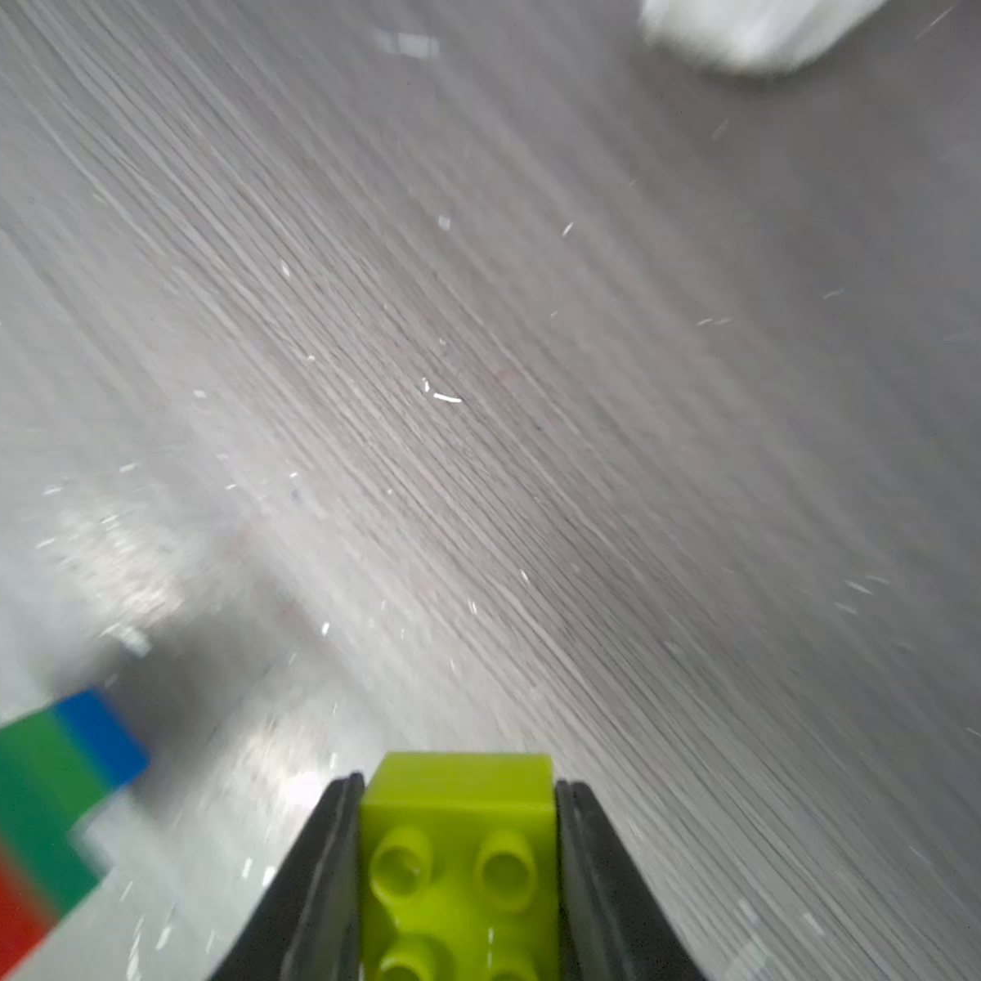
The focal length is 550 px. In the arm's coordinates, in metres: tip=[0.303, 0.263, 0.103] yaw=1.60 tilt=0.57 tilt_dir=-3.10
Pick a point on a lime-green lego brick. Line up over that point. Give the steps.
Lime-green lego brick: at (458, 860)
Going straight down, the gripper lands at: (475, 809)
Error right in the picture ≈ -0.003 m
Error up in the picture ≈ -0.003 m
Picture right, in the arm's axes = (cos(yaw), sin(yaw)) = (cos(1.60), sin(1.60)) = (-0.029, 1.000)
Picture up, in the arm's axes = (-sin(yaw), cos(yaw)) = (-1.000, -0.029)
Move = error right × picture right + error up × picture up = -0.003 × (-0.029, 1.000) + (-0.003) × (-1.000, -0.029) = (0.003, -0.003) m
Target = tip + move = (0.303, 0.263) + (0.003, -0.003) = (0.306, 0.260) m
Distance to move = √(0.003² + (-0.003)²) = 0.004 m
Lined up before moving (within 0.02 m)? 0.004 < 0.02, so yes
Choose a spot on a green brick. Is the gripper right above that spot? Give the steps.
Green brick: at (0, 795)
Going straight down, the gripper lands at: (475, 809)
Error right in the picture ≈ -0.118 m
Error up in the picture ≈ -0.016 m, after correcting for the viewing angle (in raw pixels, the point is above the landing spot)
Picture right, in the arm's axes = (cos(yaw), sin(yaw)) = (cos(1.60), sin(1.60)) = (-0.029, 1.000)
Picture up, in the arm's axes = (-sin(yaw), cos(yaw)) = (-1.000, -0.029)
Move = error right × picture right + error up × picture up = -0.118 × (-0.029, 1.000) + (-0.016) × (-1.000, -0.029) = (0.019, -0.118) m
Target = tip + move = (0.303, 0.263) + (0.019, -0.118) = (0.322, 0.145) m
Distance to move = √(0.019² + (-0.118)²) = 0.120 m
Lined up (within 0.02 m)? 0.120 ≥ 0.02, so no
